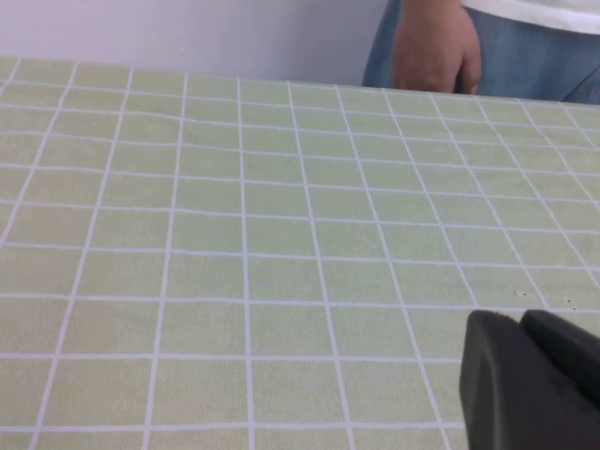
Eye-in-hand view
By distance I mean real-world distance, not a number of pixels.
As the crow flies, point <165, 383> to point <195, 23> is 614 mm.
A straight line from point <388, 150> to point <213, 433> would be 333 mm long.
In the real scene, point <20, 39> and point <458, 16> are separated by 589 mm, point to point.
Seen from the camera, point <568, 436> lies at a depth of 73 mm.
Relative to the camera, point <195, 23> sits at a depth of 804 mm.
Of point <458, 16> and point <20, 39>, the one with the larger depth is point <20, 39>.
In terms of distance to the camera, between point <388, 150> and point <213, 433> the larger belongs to point <388, 150>.
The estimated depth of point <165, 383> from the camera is 328 mm.
